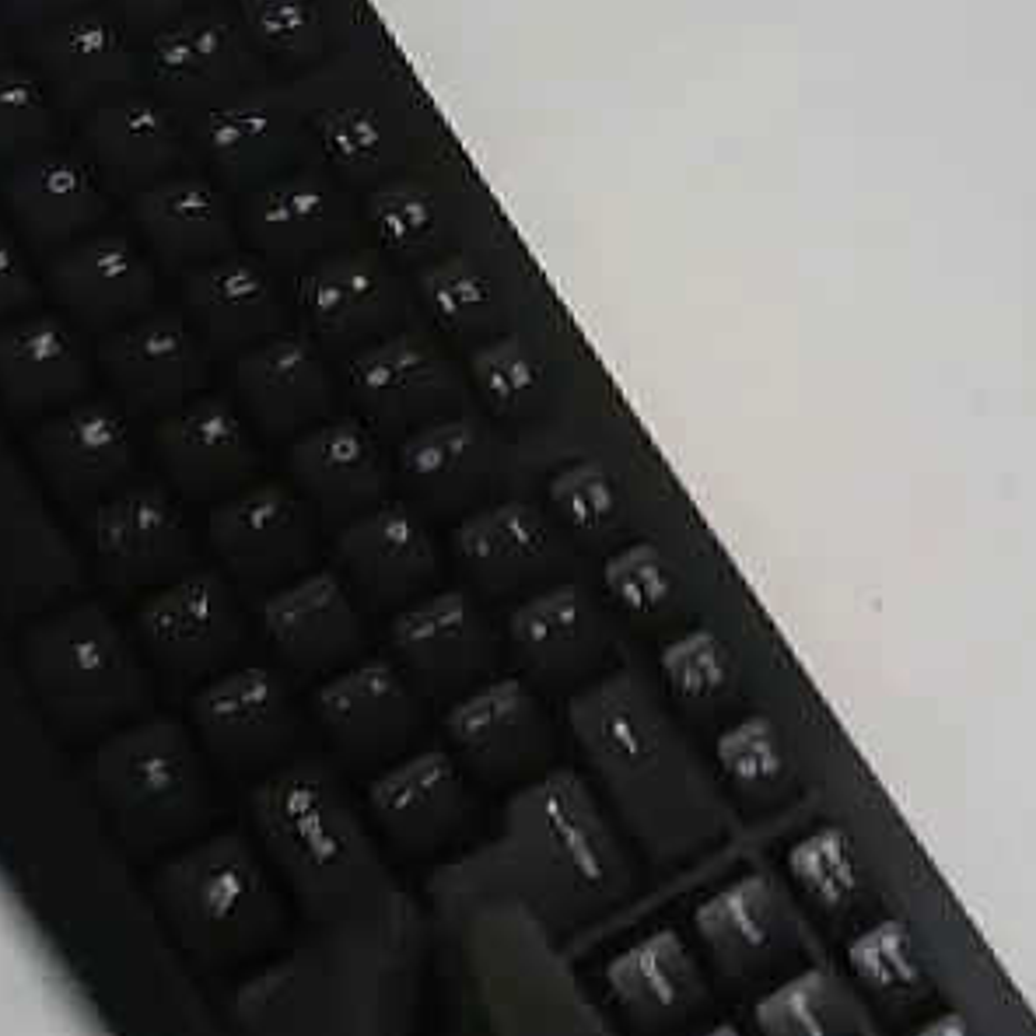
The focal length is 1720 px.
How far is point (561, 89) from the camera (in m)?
0.37
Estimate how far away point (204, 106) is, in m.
0.33
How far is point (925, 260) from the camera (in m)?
0.37
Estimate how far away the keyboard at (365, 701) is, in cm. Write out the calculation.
Physical span ≈ 13.9 cm
Endpoints: (32, 919), (685, 492)
Span in pixels = √((685 − 32)² + (919 − 492)²) = 780 px
Distance from the camera = focal length × physical span / span in pixels = 1720 × 13.9 / 780 = 30.7 cm
